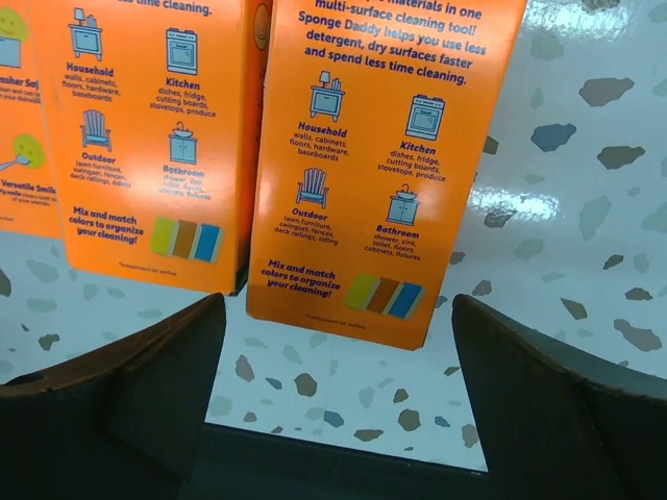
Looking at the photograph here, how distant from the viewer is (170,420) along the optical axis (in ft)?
0.337

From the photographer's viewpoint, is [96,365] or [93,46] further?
[93,46]

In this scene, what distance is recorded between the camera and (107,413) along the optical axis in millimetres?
75

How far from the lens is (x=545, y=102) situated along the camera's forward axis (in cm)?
17.9

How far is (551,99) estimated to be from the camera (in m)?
0.178

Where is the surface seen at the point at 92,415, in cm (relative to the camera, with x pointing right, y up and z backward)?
(-4.4, -2.8, -7.1)

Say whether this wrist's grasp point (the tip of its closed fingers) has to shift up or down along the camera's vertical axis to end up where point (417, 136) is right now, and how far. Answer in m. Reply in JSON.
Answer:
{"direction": "up", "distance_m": 0.055}

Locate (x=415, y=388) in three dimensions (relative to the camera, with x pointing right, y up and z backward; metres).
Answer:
(0.045, -0.082, -0.254)

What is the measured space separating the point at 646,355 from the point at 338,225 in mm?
202

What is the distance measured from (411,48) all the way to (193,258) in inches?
4.09

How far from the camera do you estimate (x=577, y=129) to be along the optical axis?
0.598 feet

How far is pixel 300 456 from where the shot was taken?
288mm

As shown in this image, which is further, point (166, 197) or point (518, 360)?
point (166, 197)

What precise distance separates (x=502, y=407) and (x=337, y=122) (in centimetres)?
9.4

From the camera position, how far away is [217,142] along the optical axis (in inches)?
5.34

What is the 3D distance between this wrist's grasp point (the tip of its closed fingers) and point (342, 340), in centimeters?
10.1

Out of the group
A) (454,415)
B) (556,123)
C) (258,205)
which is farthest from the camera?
(454,415)

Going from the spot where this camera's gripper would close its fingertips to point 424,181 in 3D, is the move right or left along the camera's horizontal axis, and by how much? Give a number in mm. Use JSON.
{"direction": "right", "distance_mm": 28}

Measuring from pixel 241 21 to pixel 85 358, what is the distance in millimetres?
101

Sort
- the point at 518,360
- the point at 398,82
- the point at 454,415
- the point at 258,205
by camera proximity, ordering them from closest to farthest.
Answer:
1. the point at 518,360
2. the point at 398,82
3. the point at 258,205
4. the point at 454,415

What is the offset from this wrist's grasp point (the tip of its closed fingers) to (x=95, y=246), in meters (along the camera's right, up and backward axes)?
(-0.093, 0.022, -0.006)

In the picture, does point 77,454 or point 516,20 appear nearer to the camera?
point 77,454

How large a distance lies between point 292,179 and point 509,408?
0.303ft

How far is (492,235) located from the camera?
0.681 feet

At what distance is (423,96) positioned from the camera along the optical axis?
12.2 cm

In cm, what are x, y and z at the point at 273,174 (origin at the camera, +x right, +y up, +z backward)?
(-2.3, 2.7, -13.6)

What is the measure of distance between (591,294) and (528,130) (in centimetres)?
9.5
